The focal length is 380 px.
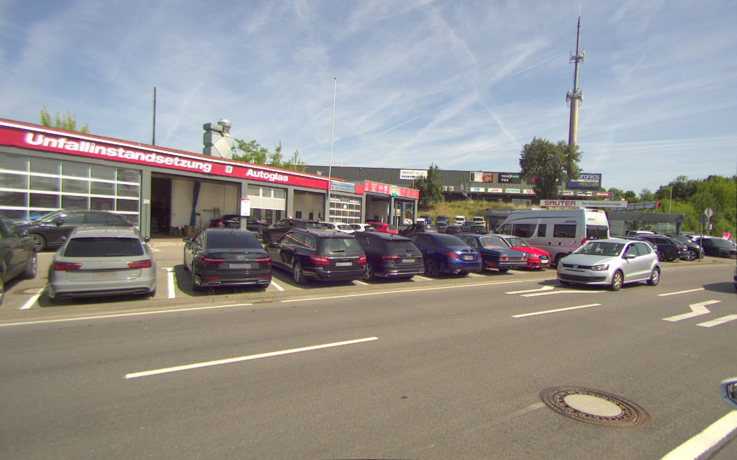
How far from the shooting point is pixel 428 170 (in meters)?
74.1

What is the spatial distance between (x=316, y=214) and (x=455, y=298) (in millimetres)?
29288

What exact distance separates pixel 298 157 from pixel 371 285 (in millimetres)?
45460

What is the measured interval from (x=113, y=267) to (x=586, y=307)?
9533 millimetres

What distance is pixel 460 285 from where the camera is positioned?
10639 millimetres

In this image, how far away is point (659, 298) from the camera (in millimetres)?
8967

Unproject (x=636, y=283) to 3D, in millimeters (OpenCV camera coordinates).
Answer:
(8197, 1499, 11696)

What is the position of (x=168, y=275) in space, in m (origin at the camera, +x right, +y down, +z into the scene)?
(-5.58, 1.12, 10.42)

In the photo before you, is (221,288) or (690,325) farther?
(221,288)

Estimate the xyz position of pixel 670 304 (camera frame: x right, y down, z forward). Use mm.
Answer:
(6656, 1522, 8396)

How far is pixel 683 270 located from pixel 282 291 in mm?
17106

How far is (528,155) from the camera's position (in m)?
64.1

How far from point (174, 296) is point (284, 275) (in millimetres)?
3871

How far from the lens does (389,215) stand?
3688 cm

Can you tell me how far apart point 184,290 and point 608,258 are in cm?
1172

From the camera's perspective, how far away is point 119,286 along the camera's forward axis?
745 cm

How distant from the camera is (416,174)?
74.8 metres

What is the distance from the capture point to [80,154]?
16642 mm

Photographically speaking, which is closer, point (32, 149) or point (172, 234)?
point (32, 149)

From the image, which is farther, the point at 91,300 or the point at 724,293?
the point at 724,293

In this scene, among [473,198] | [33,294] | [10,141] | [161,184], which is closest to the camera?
[33,294]

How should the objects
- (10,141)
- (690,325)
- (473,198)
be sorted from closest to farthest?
1. (690,325)
2. (10,141)
3. (473,198)

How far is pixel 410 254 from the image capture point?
38.0 ft
